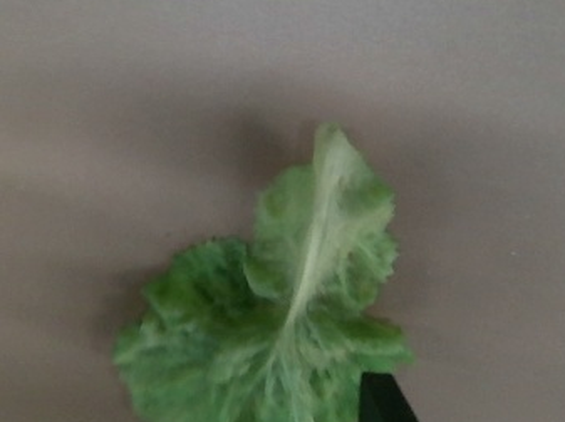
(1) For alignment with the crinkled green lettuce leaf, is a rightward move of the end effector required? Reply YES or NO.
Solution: YES
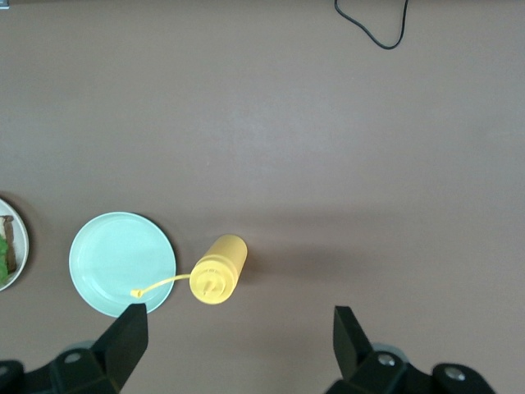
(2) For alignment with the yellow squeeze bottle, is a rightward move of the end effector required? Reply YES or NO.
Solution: NO
